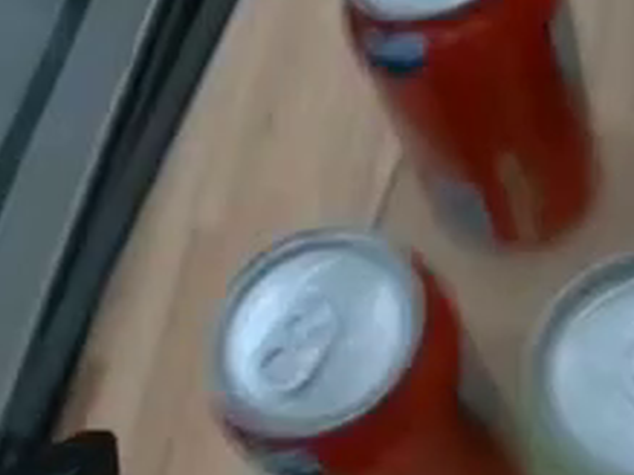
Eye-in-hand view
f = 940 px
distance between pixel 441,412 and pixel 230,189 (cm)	27.7
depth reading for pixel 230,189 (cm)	47.7
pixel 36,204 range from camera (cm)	173.6
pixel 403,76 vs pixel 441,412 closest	pixel 441,412
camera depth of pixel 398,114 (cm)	29.4
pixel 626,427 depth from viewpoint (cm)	18.1
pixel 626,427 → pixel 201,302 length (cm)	29.0
